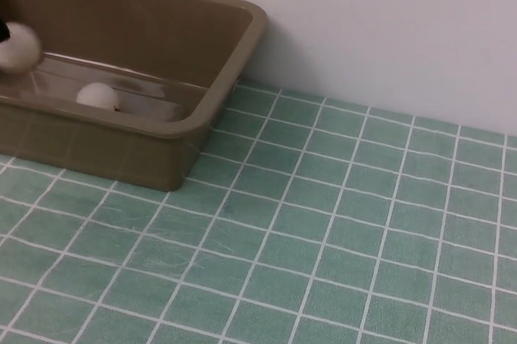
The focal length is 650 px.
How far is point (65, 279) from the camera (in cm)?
50.3
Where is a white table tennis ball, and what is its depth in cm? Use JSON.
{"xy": [14, 54], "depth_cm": 53.5}
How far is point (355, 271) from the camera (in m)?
0.536
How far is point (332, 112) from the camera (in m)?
0.695
